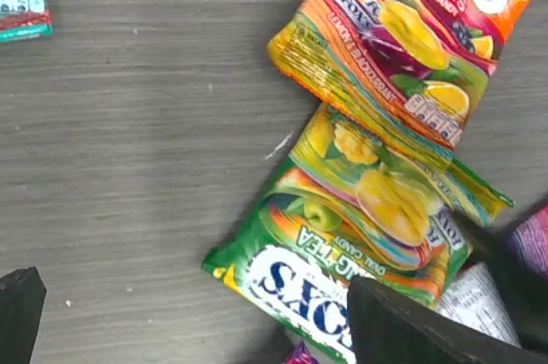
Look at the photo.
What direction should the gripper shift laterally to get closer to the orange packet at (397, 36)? right
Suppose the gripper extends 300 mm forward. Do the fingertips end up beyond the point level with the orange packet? yes
